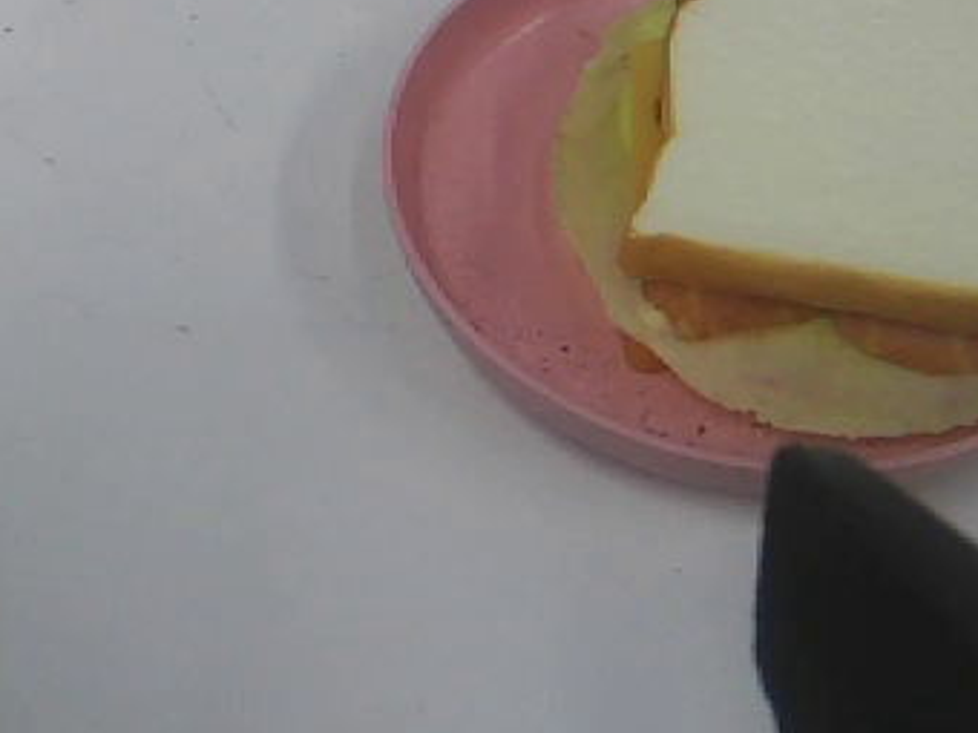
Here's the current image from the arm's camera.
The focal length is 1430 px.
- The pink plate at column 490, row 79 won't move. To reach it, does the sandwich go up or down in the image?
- up
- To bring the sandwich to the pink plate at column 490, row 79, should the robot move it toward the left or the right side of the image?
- left
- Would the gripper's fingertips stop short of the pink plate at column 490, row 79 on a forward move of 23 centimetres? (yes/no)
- yes
